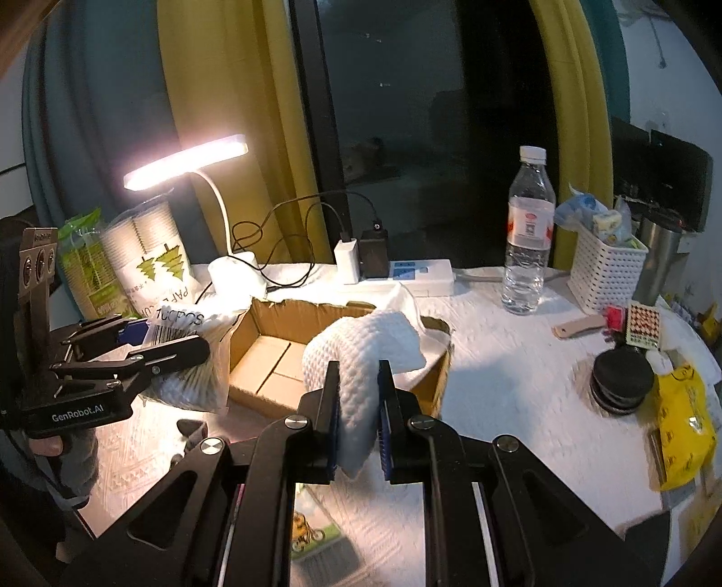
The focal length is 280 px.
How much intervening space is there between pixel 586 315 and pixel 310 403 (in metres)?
0.418

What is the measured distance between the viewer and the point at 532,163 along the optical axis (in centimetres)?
24.7

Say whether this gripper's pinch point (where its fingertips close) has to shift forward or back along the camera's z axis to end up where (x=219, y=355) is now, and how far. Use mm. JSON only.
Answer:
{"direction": "forward", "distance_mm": 36}

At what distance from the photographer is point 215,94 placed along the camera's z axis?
0.391 m

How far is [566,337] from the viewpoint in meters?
0.286

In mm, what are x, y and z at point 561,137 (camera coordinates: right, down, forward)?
(636, -489, 584)

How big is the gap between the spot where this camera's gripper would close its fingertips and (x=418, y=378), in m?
0.132

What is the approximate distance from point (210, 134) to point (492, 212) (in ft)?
2.626

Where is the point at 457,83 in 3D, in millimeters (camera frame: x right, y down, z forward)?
(297, -626, 605)

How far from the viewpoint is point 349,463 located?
0.271ft

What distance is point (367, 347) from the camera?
111 mm

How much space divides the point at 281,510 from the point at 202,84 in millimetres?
635

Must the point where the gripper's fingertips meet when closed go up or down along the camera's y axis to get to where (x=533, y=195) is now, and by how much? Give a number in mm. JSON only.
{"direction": "up", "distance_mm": 151}

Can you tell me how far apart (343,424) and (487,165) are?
86.7cm

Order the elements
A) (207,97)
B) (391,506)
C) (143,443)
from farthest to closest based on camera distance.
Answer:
(207,97)
(143,443)
(391,506)

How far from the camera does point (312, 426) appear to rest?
0.247 ft

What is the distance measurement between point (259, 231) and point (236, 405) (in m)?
0.415

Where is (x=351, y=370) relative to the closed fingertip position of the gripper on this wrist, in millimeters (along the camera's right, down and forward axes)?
(-3, -8, -26)

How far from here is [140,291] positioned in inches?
14.82

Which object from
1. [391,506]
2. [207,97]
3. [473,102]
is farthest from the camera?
[473,102]

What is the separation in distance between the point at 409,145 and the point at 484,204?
11.62 inches

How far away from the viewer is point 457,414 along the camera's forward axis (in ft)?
0.809

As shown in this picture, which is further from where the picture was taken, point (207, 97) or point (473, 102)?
point (473, 102)

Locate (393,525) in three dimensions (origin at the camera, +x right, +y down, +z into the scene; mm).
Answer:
(29, 187, 166)

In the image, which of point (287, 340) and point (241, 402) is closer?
point (241, 402)

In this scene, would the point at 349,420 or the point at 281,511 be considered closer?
the point at 281,511

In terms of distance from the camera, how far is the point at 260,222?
0.583 metres
